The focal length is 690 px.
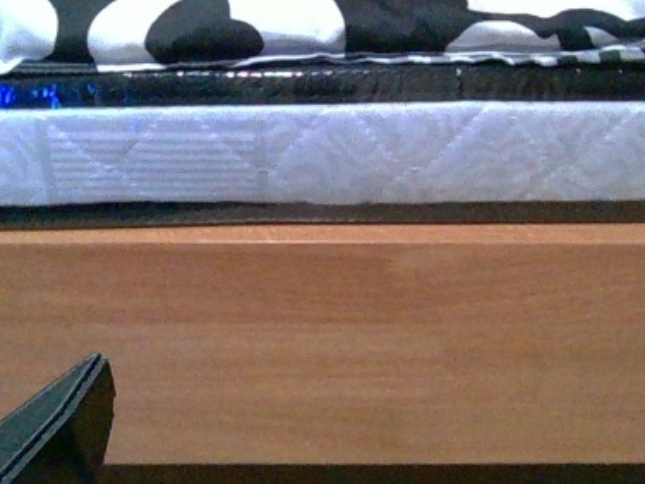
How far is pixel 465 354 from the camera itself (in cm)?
36.4

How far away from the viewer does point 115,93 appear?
31.1 centimetres

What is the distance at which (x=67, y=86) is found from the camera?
0.310 meters

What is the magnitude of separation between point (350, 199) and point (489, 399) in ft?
0.466

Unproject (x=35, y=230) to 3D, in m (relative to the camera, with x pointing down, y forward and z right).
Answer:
(-0.006, 0.340, -0.141)

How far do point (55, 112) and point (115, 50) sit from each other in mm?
40

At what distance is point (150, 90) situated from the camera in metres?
0.310

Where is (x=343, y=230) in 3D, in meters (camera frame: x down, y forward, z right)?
(-0.006, 0.337, 0.011)

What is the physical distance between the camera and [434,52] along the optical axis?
12.19 inches

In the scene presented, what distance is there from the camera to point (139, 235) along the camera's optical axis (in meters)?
0.332

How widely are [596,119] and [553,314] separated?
0.101 m

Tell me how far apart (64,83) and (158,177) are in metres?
0.059

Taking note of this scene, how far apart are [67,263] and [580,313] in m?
0.258

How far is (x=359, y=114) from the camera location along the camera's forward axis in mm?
312

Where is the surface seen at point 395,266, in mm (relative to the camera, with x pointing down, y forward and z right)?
(12, 333, 36)

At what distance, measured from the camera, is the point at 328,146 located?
0.320 m

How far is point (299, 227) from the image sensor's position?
0.338 meters

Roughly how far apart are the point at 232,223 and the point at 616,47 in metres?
0.200
